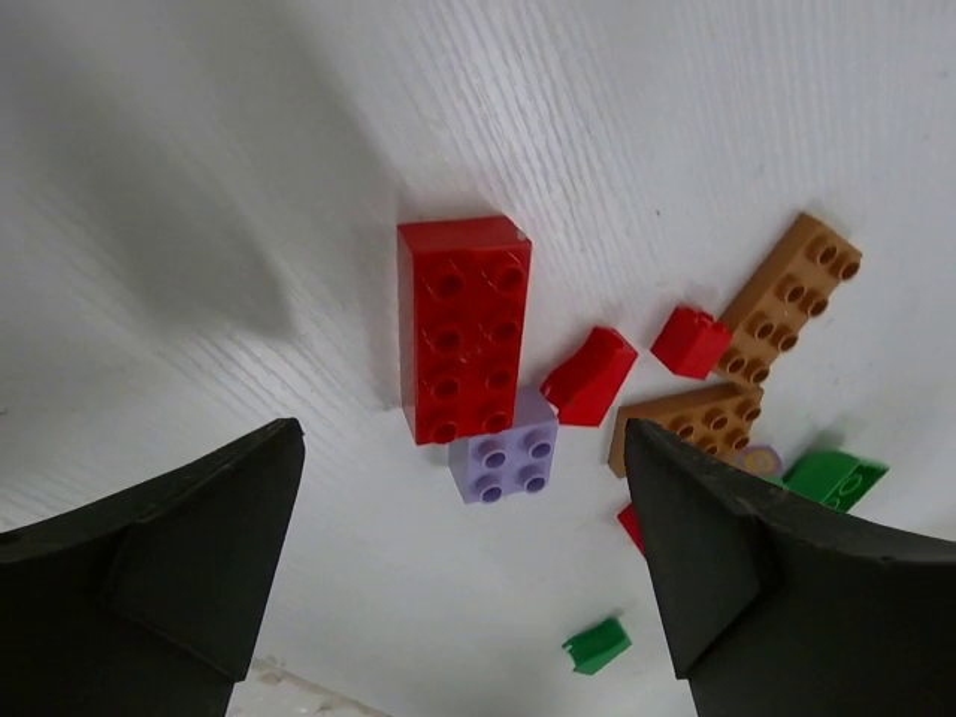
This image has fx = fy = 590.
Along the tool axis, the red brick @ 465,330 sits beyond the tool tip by 1 in.
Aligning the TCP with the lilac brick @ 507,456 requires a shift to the right.
